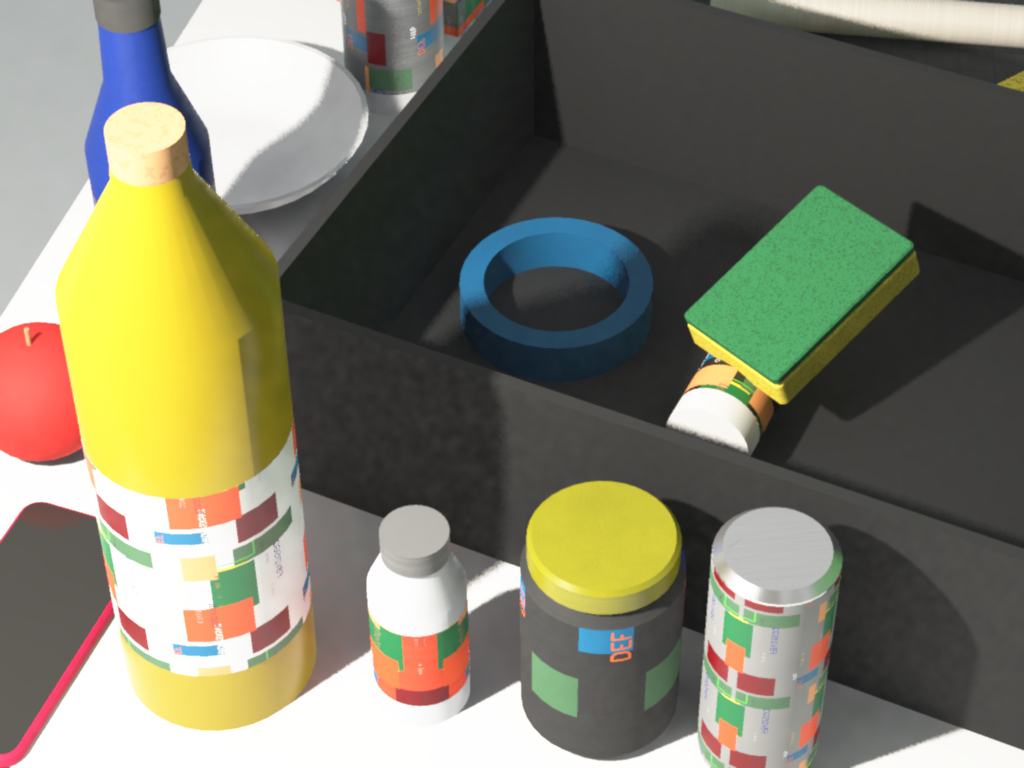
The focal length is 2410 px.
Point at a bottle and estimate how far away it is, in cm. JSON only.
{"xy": [418, 619], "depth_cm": 103.0}
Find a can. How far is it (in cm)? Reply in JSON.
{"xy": [767, 639], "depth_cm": 97.9}
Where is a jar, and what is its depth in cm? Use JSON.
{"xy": [601, 618], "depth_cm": 100.0}
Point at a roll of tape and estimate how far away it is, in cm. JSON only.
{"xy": [554, 346], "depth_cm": 121.7}
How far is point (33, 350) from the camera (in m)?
1.16
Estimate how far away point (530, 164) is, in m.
1.36
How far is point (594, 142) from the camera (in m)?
1.36
